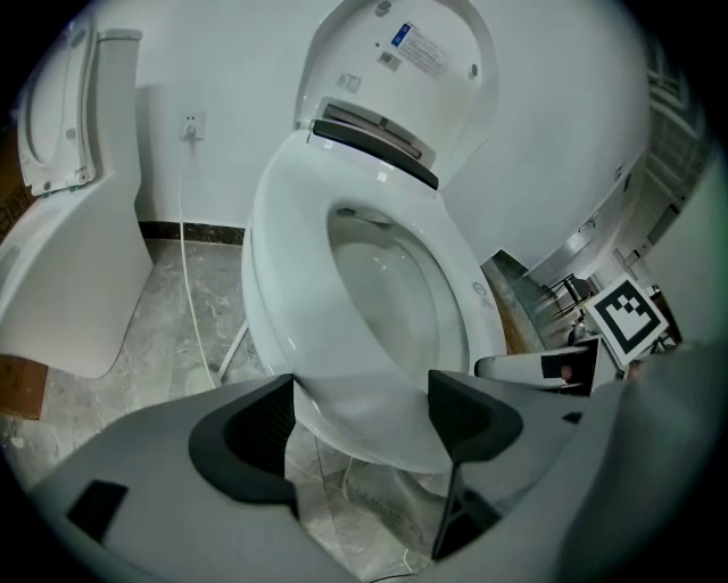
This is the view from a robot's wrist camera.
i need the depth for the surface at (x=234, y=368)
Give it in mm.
Its depth is about 403 millimeters.

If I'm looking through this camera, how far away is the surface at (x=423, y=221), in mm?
I'd say 316 millimeters.

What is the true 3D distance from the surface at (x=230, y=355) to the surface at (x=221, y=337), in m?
About 0.066 meters, straight-line.

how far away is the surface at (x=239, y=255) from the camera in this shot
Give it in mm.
602 millimeters, roughly.

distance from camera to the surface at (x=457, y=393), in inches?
2.7 inches from the camera.

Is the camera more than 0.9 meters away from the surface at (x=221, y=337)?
no

